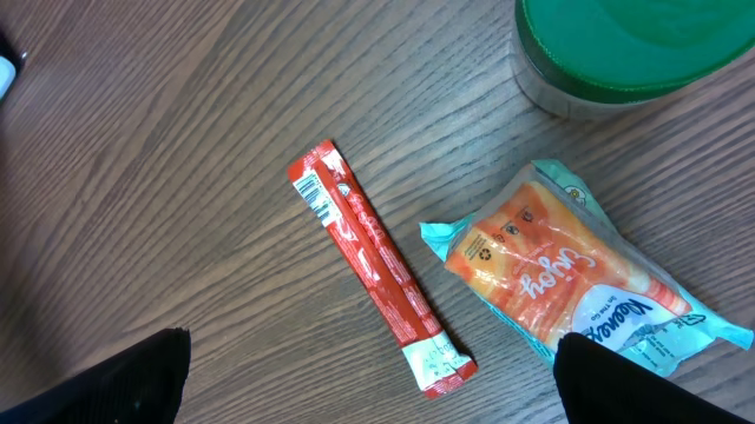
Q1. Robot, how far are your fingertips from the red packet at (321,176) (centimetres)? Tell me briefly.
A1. Close to 13.9 cm.

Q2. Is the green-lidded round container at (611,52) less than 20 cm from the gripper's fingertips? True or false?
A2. true

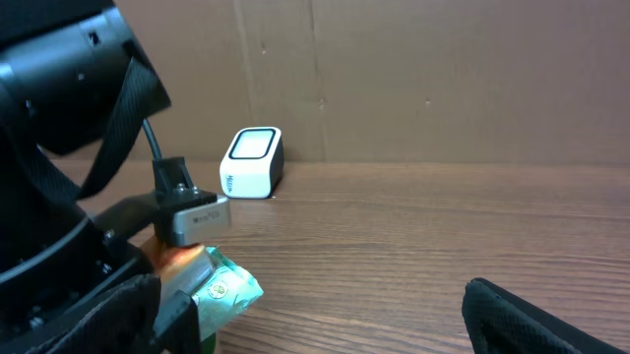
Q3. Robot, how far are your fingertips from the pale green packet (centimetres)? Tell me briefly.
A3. Close to 13.6 cm.

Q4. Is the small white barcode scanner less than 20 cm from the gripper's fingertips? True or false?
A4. false

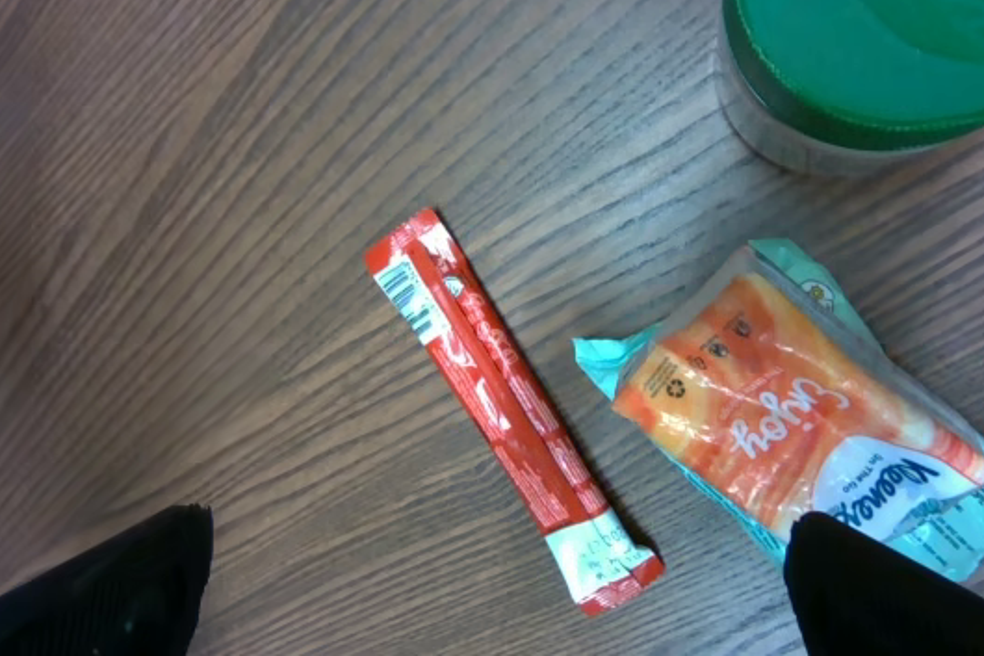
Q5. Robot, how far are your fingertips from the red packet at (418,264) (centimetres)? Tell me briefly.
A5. Close to 13.9 cm.

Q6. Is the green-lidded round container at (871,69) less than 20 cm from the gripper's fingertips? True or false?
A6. true

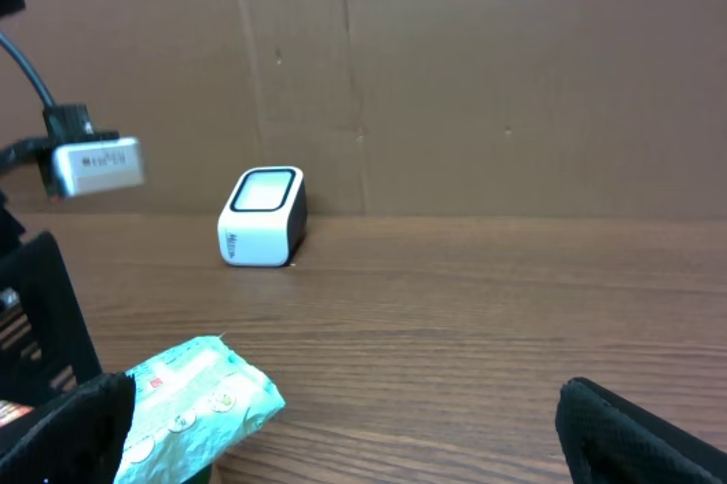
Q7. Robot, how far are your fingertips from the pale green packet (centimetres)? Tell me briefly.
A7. Close to 13.9 cm.

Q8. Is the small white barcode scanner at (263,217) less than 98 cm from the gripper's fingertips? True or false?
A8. true

